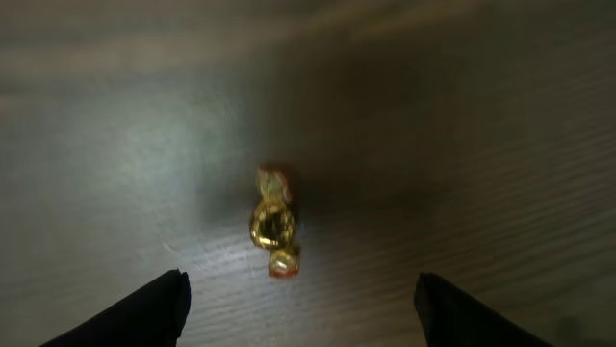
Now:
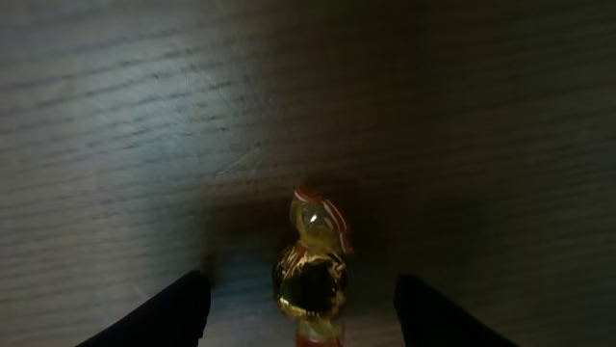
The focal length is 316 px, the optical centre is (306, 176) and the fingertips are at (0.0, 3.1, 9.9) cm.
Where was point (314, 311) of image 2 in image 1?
[274, 241]
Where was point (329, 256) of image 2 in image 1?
[281, 206]
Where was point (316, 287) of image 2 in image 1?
[274, 226]
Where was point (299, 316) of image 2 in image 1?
[267, 248]
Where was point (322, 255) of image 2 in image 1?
[276, 206]
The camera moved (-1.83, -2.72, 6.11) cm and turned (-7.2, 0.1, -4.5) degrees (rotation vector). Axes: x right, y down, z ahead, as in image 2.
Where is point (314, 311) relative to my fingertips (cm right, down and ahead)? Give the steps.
In image 1: (274, 241)
Lens distortion: small
With the camera's turn undone = (274, 241) rotated by (7.2, -0.1, 4.5) degrees = (271, 198)
Disparity in y = 198 − 311 = -113 px
Pixels from centre = 198 − 176 = 22 px
Depth = (focal length × move down − pixels from centre × move ahead) / disparity = (316 × (-2.72) − 22 × 6.11) / (-113) = (-859.52 − 134.42) / (-113) = -993.94 / (-113) = 8.8 cm
Right of the camera = (x − centre x) × depth / focal length = (314 − 306) × 8.8 / 316 = 0.2 cm
Down from the camera = (y − centre y) × depth / focal length = (311 − 176) × 8.8 / 316 = 3.8 cm
Offset = (right, down, depth) − fingertips = (0.2, 3.8, 8.8) − (0.0, 3.1, 9.9) = (0.2, 0.7, -1.1) cm
Would closing now pinch that exact spot? yes
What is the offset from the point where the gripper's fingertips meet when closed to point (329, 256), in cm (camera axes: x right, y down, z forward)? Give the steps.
In image 1: (281, 206)
Lens distortion: small
With the camera's turn undone = (281, 206) rotated by (7.2, -0.1, 4.5) degrees = (280, 164)
Disparity in y = 164 − 256 = -92 px
Pixels from centre = 164 − 176 = -12 px
Depth = (focal length × move down − pixels from centre × move ahead) / disparity = (316 × (-2.72) − (-12) × 6.11) / (-92) = (-859.52 − (-73.32)) / (-92) = -786.2 / (-92) = 8.5 cm
Right of the camera = (x − centre x) × depth / focal length = (329 − 306) × 8.5 / 316 = 0.6 cm
Down from the camera = (y − centre y) × depth / focal length = (256 − 176) × 8.5 / 316 = 2.2 cm
Offset = (right, down, depth) − fingertips = (0.6, 2.2, 8.5) − (0.0, 3.1, 9.9) = (0.6, -0.9, -1.4) cm
Would closing now pinch that exact spot? maybe
